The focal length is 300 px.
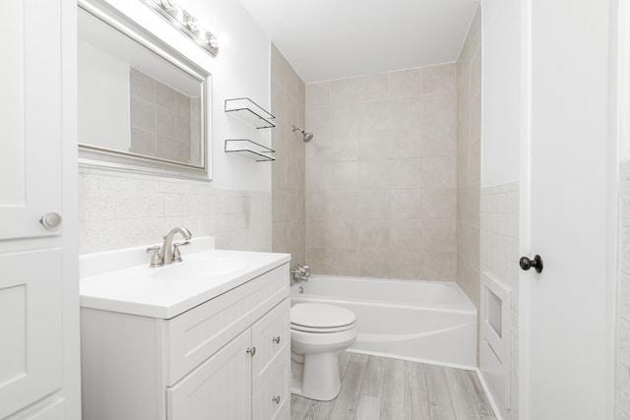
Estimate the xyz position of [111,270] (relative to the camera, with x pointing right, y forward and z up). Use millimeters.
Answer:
(-726, 1067, -214)

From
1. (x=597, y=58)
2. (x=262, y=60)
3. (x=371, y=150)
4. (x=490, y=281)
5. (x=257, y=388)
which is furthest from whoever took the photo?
(x=371, y=150)

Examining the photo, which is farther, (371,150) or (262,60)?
(371,150)

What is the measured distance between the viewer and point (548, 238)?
3.59 ft

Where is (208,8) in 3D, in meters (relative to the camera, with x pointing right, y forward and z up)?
(-0.58, 1.62, 1.09)

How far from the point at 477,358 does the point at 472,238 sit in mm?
801

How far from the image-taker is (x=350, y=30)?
224cm

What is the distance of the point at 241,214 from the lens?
1916mm

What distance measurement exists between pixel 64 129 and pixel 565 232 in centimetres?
142

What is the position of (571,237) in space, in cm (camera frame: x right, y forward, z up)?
(81, 94, -9)

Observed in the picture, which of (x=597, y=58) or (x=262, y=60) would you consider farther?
(x=262, y=60)

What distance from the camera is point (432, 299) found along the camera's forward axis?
8.84 feet

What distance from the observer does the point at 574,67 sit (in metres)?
0.91

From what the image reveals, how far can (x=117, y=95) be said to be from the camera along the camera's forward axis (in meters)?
1.14

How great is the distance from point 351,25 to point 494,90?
1.12 m

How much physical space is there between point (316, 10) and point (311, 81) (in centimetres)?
108

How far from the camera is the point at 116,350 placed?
2.44ft

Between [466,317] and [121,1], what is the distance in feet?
8.20

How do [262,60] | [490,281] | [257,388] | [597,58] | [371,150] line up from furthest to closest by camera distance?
[371,150]
[262,60]
[490,281]
[257,388]
[597,58]

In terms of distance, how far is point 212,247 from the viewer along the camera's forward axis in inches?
63.1

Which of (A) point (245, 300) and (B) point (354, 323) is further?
(B) point (354, 323)

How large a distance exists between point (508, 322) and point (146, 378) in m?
1.54

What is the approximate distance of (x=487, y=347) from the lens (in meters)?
1.79
